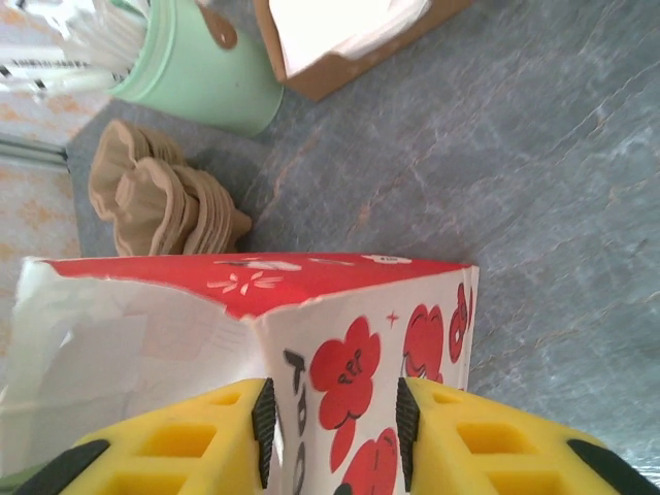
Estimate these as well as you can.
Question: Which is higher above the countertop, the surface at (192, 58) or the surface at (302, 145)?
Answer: the surface at (192, 58)

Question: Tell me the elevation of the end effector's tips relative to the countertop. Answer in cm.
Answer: 24.9 centimeters

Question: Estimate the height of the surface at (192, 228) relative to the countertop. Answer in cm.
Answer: 9.0 centimeters

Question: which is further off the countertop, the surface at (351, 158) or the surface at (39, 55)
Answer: the surface at (39, 55)

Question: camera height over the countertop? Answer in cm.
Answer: 32.8 centimeters

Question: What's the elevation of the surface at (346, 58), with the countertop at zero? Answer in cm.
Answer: 3.8 centimeters

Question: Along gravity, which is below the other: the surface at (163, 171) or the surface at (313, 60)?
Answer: the surface at (313, 60)

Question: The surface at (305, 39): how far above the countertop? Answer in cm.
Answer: 4.9 centimeters

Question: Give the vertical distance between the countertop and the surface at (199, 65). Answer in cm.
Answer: 10.6 centimeters

